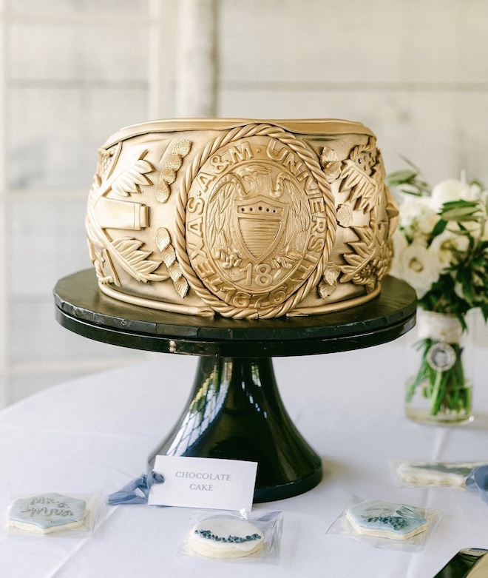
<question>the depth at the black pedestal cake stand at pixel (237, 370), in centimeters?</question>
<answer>109.5cm.</answer>
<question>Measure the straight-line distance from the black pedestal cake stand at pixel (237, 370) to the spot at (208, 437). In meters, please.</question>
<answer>0.072m.</answer>
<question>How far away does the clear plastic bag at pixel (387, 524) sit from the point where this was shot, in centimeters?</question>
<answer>99.1cm.</answer>
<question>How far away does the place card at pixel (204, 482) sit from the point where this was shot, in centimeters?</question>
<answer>104.1cm.</answer>
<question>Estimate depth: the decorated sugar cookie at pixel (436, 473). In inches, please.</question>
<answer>43.8in.</answer>
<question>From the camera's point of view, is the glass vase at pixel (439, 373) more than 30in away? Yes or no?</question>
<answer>Yes.</answer>
